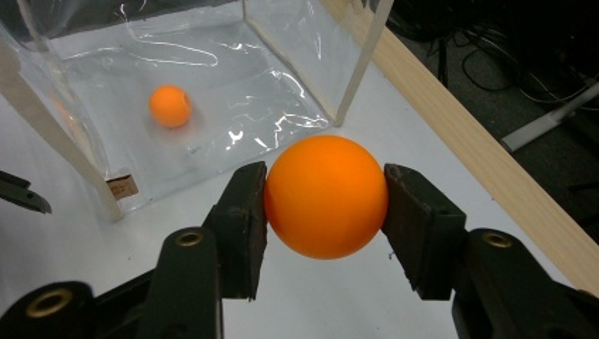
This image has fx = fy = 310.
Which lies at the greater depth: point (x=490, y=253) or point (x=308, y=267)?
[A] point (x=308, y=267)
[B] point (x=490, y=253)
A

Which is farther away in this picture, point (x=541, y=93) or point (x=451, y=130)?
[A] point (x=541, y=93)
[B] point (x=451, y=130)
A

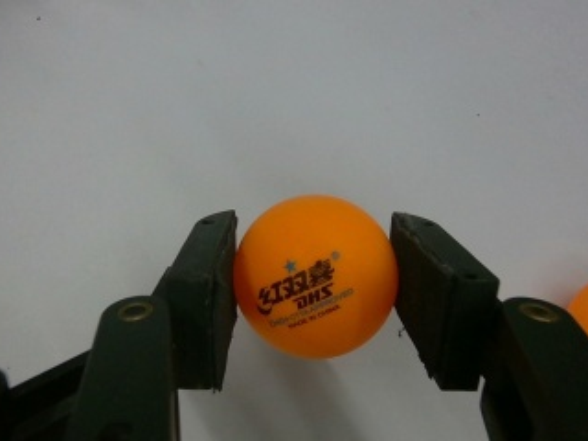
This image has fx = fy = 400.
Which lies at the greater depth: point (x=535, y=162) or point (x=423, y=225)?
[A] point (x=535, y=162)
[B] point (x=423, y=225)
A

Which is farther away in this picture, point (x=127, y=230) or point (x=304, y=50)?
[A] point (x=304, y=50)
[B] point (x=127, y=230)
A

